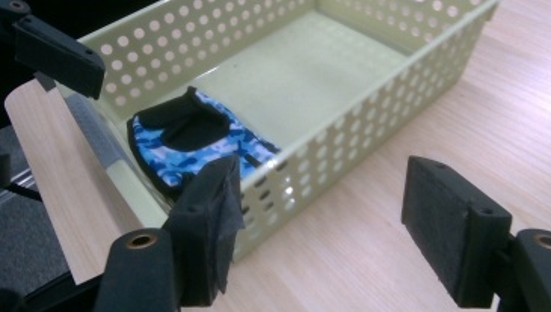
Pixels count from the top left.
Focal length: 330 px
Question: I'd like to know how much farther the spot at 358,73 is than the spot at 489,98 from where the camera is.
Answer: 4.5cm

Question: Does the spot at 468,151 appear closer to the camera than the spot at 440,288 in this picture? Answer yes or no.
Answer: no

Question: Estimate, in the real 3D scene, the distance from the spot at 237,0 to the spot at 489,98.
Answer: 25.4cm

